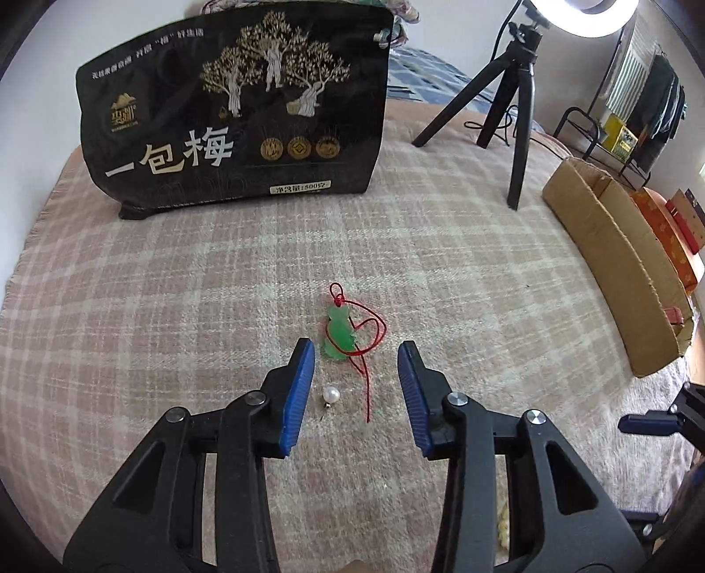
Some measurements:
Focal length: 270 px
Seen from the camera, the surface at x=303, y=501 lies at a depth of 9.7 centimetres.
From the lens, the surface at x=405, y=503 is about 10.0 centimetres away.
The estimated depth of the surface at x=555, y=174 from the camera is 23.9 centimetres.
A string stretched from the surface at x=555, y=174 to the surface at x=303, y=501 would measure 37.8 centimetres.
